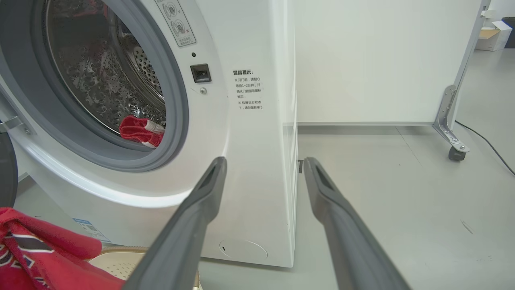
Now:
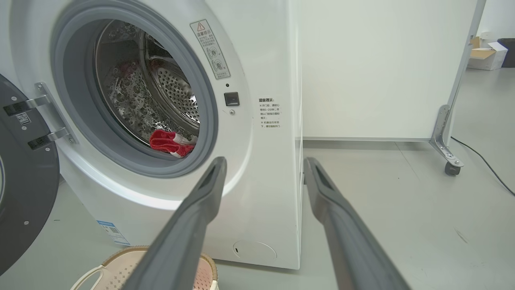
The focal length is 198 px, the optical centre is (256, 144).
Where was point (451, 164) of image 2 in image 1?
[456, 149]
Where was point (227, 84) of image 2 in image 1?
[193, 54]
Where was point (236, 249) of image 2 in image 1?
[223, 248]
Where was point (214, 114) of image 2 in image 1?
[181, 94]
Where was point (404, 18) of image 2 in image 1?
out of view
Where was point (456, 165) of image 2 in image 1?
[461, 150]
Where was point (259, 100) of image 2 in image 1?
[233, 72]
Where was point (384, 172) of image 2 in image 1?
[384, 158]
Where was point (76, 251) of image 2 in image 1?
hidden
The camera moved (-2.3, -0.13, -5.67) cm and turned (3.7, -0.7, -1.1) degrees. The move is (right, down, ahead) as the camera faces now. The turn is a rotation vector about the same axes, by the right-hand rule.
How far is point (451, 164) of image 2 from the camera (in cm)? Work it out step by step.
In image 1: (456, 149)
Lens distortion: too large to triangulate
Depth by eye ≈ 67.8 cm
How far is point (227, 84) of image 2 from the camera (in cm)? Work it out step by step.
In image 1: (193, 54)
Lens distortion: small
Without the rotation = (193, 54) rotated by (-3.7, 0.7, 1.1) degrees = (199, 68)
Disparity in x = 199 - 227 = -28 px
Pixels from centre = 199 - 256 = -57 px
Depth = (focal length · move right - pixels from centre · move ahead) / disparity = (198 · (-2.3) - (-57) · (-5.67)) / (-28) = (-455.4 - 323.19) / (-28) = -778.59 / (-28) = 27.8 cm
